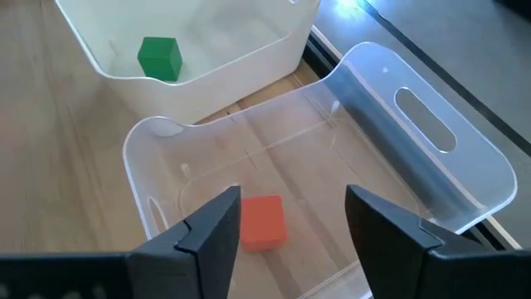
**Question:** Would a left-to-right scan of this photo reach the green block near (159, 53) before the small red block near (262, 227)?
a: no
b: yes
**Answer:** b

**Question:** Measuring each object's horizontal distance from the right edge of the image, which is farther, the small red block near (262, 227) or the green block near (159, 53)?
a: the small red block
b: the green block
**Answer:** b

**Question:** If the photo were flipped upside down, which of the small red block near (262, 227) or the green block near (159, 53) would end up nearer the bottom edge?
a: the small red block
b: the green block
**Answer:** b

